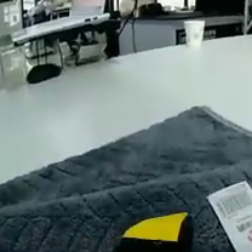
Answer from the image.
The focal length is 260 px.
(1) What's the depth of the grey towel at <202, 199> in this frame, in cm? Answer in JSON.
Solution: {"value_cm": 17.7}
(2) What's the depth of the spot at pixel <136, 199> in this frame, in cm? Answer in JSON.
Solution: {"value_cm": 19.3}
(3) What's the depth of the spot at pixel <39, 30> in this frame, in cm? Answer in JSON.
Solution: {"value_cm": 59.0}
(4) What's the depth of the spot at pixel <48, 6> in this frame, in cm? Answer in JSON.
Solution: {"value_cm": 406.3}
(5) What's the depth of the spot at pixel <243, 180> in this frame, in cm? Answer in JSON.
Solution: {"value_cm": 18.3}
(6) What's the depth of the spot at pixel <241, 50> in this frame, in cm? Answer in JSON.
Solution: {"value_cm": 69.9}
